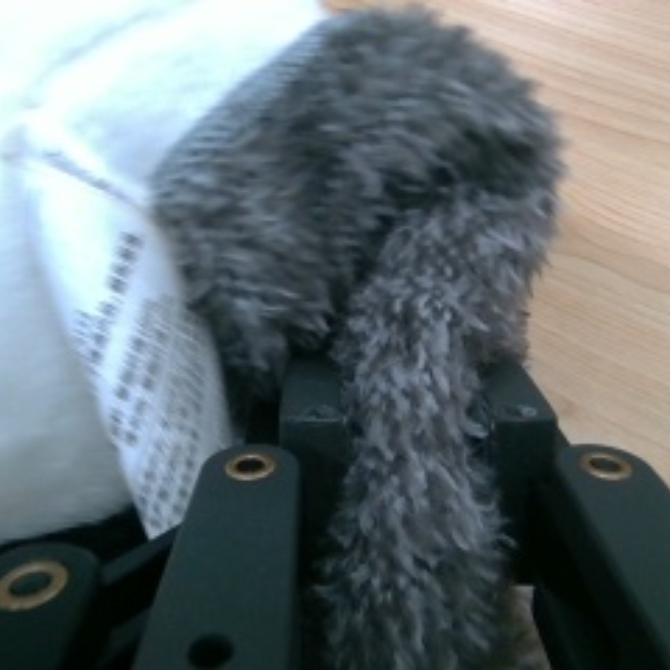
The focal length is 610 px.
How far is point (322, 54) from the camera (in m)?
0.093
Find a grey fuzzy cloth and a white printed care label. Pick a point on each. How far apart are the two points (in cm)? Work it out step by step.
Grey fuzzy cloth: at (358, 202), depth ≈ 8.8 cm
White printed care label: at (140, 336), depth ≈ 8.3 cm
Gap across the image ≈ 3.6 cm
Depth gap = 8.8 − 8.3 = 0.5 cm
Total distance = √(gap across the image² + depth gap²) = √(3.6² + 0.5²) = 3.6 cm
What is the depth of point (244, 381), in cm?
9.0
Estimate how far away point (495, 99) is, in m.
0.088
